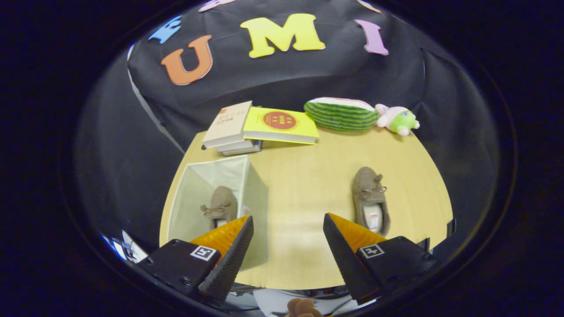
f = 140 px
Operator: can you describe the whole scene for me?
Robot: a two-fingered gripper is reaching over a light wooden table with a pair of brown shoes, one of them inside an open bin. some books and soft toys sit toward the back. behind the table is a dark cloth with big colorful letters on it.
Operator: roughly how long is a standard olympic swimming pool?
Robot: 50 meters
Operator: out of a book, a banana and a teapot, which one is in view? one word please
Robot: book
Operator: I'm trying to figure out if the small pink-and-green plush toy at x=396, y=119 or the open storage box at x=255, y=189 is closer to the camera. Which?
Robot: open storage box
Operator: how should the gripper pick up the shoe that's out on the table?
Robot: gently, by its sides
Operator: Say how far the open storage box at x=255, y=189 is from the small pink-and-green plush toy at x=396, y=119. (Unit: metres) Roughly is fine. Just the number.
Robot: 0.59
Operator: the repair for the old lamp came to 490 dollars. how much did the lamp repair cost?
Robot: 490 dollars
